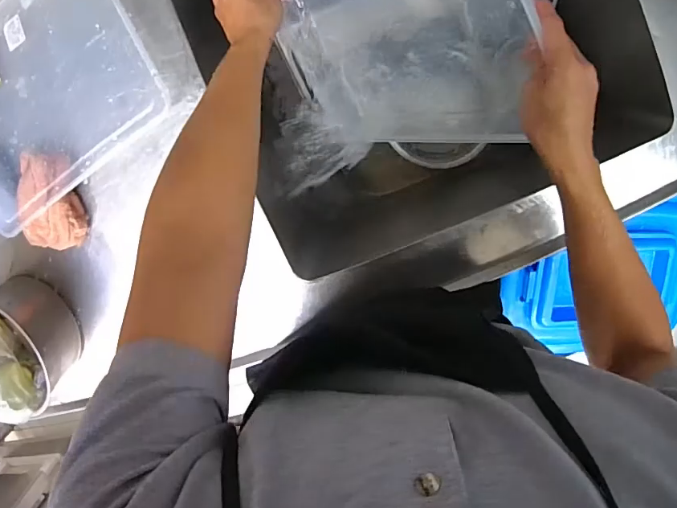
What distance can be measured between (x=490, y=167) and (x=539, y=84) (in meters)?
0.485

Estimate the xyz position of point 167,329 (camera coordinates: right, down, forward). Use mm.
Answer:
(-106, 49, 293)

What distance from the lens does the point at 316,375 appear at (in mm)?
321

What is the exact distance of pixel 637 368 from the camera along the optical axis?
0.358 metres

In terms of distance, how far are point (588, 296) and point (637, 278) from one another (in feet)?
0.160

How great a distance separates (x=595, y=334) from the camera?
40.5 cm

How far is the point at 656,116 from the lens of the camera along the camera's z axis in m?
0.644

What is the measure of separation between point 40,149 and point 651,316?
681 millimetres

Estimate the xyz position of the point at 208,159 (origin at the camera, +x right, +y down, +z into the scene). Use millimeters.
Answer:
(-101, -71, 366)

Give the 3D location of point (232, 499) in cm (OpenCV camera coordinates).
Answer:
(-5.0, 11.9, 21.2)

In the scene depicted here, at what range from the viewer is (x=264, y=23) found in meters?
0.451

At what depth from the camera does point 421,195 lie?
78.0 cm

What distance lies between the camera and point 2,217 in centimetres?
52.4

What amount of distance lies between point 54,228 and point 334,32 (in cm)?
42.3

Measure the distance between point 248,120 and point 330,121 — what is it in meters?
0.192

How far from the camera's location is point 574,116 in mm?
356

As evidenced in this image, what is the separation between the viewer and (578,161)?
14.51 inches
